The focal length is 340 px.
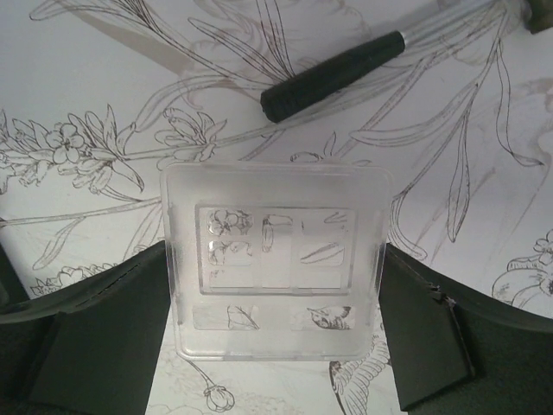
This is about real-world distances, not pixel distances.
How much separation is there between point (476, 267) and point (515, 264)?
2.6 centimetres

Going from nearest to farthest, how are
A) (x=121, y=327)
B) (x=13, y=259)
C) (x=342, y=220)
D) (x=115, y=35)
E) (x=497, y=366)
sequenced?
1. (x=497, y=366)
2. (x=121, y=327)
3. (x=342, y=220)
4. (x=115, y=35)
5. (x=13, y=259)

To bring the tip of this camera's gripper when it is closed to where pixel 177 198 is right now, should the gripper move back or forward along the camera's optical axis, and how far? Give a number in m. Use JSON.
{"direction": "back", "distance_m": 0.025}

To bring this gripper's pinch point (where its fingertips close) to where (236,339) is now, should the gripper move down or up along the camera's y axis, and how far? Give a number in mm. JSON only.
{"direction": "down", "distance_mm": 36}

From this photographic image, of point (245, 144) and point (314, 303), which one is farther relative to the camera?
point (245, 144)

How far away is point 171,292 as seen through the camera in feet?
0.442

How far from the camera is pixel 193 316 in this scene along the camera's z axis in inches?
5.40

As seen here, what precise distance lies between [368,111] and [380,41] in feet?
0.120

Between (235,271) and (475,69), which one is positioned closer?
(235,271)

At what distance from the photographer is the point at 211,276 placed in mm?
133

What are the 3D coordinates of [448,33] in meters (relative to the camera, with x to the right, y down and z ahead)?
(0.095, -0.099, 0.189)

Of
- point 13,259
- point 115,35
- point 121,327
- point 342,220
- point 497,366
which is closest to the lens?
point 497,366

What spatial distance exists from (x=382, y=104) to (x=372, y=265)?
0.344 ft

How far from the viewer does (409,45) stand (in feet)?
0.595

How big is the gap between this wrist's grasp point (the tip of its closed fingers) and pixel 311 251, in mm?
25

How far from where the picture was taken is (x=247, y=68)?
18.7 cm

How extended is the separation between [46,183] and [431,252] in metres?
0.236

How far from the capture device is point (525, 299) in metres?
0.225

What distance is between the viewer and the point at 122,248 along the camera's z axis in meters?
0.205

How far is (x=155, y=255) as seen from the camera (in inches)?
4.82

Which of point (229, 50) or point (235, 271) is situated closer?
point (235, 271)

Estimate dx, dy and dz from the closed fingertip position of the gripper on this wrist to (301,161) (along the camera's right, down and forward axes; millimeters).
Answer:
(19, -46, 50)

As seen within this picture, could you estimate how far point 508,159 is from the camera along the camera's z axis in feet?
0.672

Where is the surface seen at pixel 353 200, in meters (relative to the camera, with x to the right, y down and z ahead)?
(0.028, -0.003, 0.126)

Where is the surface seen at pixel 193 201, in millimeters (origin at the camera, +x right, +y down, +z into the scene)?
(-31, -3, 124)

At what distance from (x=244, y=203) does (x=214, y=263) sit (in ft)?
0.088
